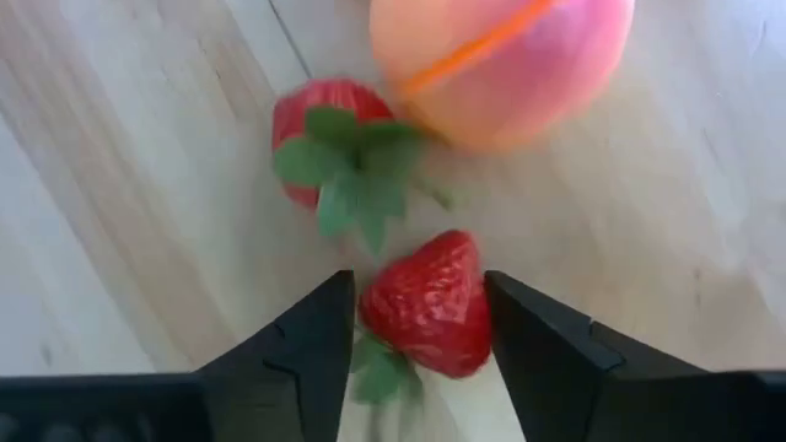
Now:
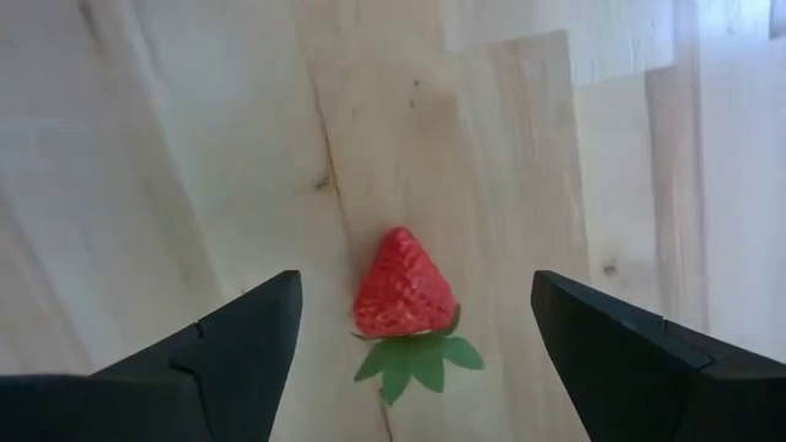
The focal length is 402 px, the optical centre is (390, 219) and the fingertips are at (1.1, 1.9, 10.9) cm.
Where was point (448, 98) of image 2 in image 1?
[743, 281]
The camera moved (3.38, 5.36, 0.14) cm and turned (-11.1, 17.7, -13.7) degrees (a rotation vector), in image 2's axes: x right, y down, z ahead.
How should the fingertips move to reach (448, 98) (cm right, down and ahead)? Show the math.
Same point in image 1: (743, 281)
Lens distortion: small
With the camera's turn undone = (743, 281) rotated by (11.1, -17.7, 13.7) degrees = (551, 252)
Shift in y = 252 - 98 = 154 px
Pixels from centre = 252 - 219 = 33 px
Depth = (focal length * move down - pixels from centre * move ahead) / shift = (402 * 5.36 - 33 * 0.14) / 154 = (2154.72 - 4.62) / 154 = 2150.1 / 154 = 14.0 cm
Right of the camera = (x - centre x) * depth / focal length = (448 - 390) * 14.0 / 402 = 2.0 cm
Down from the camera = (y - centre y) * depth / focal length = (98 - 219) * 14.0 / 402 = -4.2 cm
From the fingertips = (right, down, depth) - fingertips = (2.0, -4.2, 14.0) - (1.1, 1.9, 10.9) = (0.9, -6.1, 3.1) cm
Would closing now pinch that exact spot? no
